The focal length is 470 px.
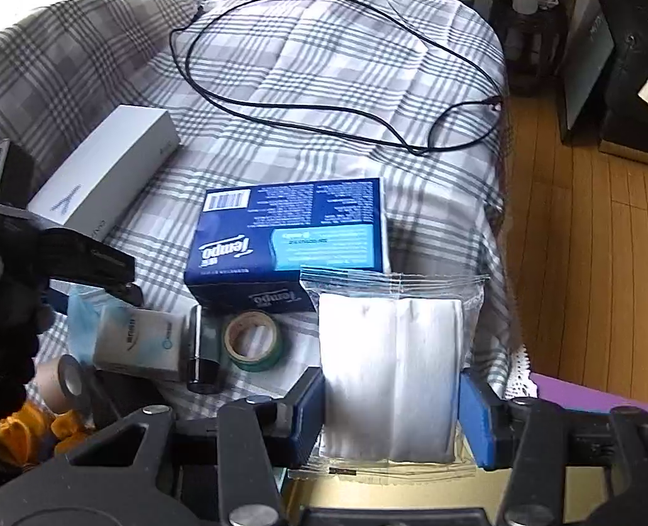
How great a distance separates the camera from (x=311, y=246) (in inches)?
13.65

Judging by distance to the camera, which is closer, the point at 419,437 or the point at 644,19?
the point at 419,437

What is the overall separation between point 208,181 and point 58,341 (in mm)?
227

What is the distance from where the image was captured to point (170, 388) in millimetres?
360

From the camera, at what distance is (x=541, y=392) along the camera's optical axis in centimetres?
33.2

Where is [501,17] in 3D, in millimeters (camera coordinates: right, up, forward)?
(407, 599, 964)

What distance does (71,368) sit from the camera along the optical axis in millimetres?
355

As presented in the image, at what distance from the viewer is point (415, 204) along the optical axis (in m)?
0.43

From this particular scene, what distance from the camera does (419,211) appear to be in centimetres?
42.4

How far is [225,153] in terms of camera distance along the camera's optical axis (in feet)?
1.66

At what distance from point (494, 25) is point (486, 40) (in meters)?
0.51

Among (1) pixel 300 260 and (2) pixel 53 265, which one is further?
(1) pixel 300 260

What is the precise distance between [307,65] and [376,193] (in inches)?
11.94

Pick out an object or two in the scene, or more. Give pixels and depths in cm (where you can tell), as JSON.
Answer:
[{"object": "black cable", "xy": [328, 108]}, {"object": "green tape roll", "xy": [253, 341], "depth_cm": 37.4}, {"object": "grey plaid cloth", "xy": [340, 68], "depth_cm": 57.1}]

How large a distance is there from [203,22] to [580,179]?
0.83 metres

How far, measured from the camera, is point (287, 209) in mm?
370

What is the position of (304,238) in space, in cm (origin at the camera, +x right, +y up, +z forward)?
(-1.5, 1.9, 35.1)

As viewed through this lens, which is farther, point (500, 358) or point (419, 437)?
point (500, 358)
